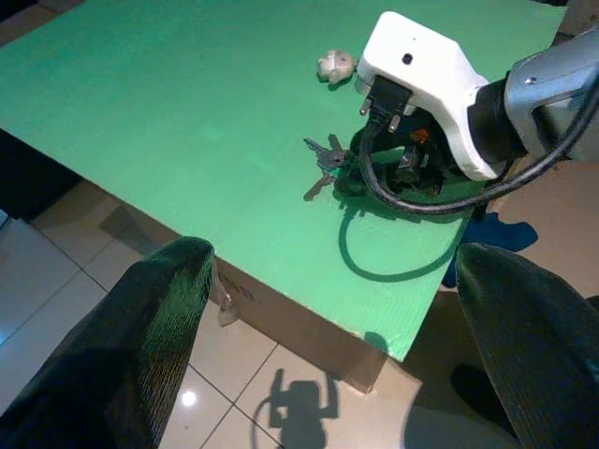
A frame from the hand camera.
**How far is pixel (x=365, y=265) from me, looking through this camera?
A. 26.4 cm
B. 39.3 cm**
A

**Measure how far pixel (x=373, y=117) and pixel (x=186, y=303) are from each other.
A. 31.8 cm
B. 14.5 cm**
B

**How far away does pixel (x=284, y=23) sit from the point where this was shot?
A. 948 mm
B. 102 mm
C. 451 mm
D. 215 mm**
C

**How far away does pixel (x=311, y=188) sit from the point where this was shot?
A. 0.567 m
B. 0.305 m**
B

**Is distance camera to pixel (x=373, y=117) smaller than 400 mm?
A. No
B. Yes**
B

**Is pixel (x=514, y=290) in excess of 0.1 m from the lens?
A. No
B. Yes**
A

